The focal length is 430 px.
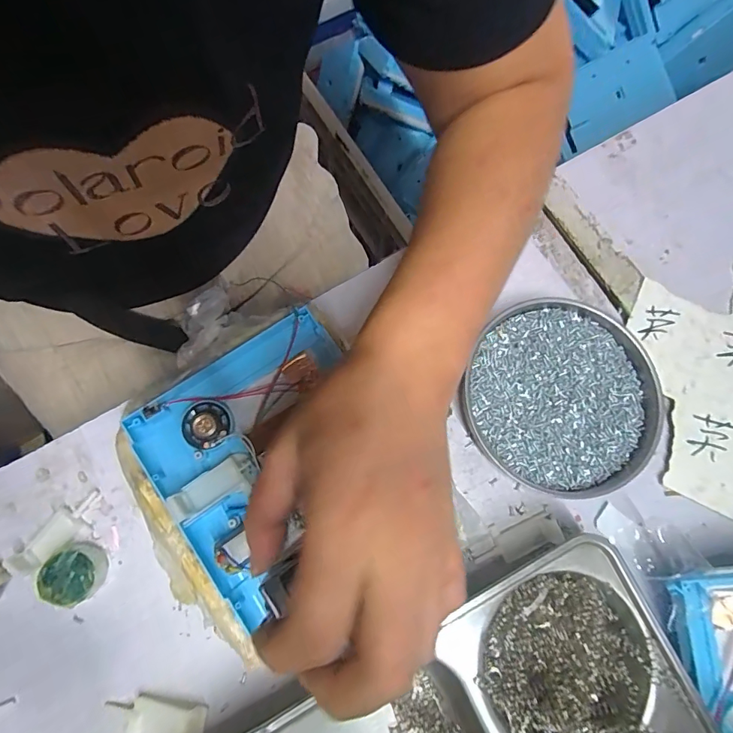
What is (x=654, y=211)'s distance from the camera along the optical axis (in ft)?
1.187

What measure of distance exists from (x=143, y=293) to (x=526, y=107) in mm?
298

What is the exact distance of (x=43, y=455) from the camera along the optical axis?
28.7 cm

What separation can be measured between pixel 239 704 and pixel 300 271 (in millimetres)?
329

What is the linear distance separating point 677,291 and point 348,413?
314 mm

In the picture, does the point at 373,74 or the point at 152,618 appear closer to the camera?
the point at 152,618

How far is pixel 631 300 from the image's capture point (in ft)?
1.107

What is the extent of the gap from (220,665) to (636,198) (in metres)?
0.466

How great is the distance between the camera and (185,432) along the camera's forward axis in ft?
0.859

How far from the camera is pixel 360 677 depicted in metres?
0.144

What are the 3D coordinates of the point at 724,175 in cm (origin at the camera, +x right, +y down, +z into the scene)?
(31.1, -16.6, 37.3)

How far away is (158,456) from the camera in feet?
0.843

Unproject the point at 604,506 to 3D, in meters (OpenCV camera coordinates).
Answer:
(0.169, 0.099, 0.304)

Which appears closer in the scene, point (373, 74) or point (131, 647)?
point (131, 647)

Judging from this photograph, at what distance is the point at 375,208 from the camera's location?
2.237ft

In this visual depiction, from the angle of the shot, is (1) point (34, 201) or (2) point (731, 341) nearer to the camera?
(1) point (34, 201)

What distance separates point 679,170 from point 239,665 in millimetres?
512

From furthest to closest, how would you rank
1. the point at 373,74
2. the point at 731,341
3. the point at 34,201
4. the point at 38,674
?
the point at 373,74 → the point at 731,341 → the point at 38,674 → the point at 34,201

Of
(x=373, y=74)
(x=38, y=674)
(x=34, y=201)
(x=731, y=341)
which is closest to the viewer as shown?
(x=34, y=201)

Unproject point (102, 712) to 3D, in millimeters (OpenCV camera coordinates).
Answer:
(-158, 208, 257)

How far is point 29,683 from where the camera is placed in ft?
0.855

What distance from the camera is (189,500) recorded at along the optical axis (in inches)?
9.84

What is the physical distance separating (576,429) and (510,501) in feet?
0.230
